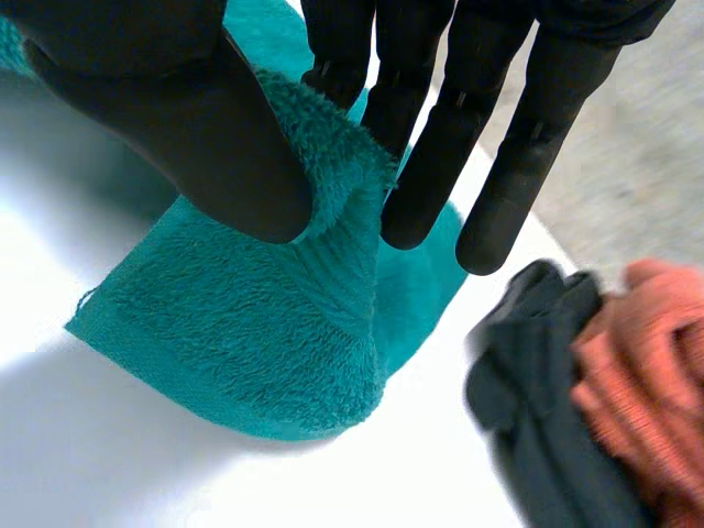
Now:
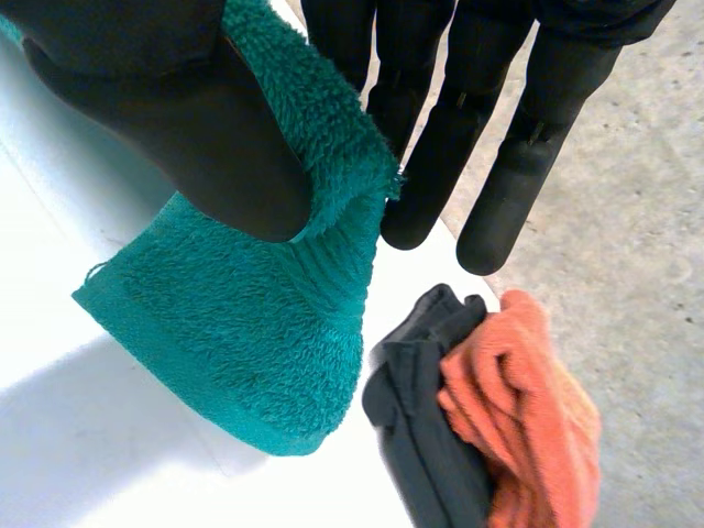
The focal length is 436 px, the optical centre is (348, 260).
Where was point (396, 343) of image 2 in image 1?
[510, 323]
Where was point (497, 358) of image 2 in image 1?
[675, 334]
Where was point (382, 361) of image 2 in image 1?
[483, 348]
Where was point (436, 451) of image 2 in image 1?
[578, 467]
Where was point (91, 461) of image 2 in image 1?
[116, 477]
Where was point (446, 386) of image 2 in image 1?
[585, 378]
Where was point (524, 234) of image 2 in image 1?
[623, 208]
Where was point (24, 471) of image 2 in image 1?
[14, 491]
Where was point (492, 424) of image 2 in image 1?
[660, 428]
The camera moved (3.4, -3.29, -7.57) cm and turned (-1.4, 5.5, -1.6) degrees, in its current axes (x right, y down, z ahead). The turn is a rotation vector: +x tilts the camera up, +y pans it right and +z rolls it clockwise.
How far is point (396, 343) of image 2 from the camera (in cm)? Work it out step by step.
Same point in image 1: (510, 323)
Lens distortion: small
Corrected for the turn = (510, 323) rotated by (1.4, -5.5, 1.6) degrees = (462, 314)
Shift in x = 462 - 396 = 66 px
Pixels from centre = 462 - 348 = 114 px
Depth = (focal length * move right - pixels from centre * move ahead) / shift = (436 * 3.4 - 114 * (-7.57)) / 66 = (1482.4 - (-862.98)) / 66 = 2345.38 / 66 = 35.5 cm
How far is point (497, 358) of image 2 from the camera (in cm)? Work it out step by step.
Same point in image 1: (675, 334)
Lens distortion: small
Corrected for the turn = (675, 334) rotated by (1.4, -5.5, 1.6) degrees = (611, 327)
Shift in x = 611 - 497 = 114 px
Pixels from centre = 611 - 348 = 263 px
Depth = (focal length * move right - pixels from centre * move ahead) / shift = (436 * 3.4 - 263 * (-7.57)) / 114 = (1482.4 - (-1990.91)) / 114 = 3473.31 / 114 = 30.5 cm
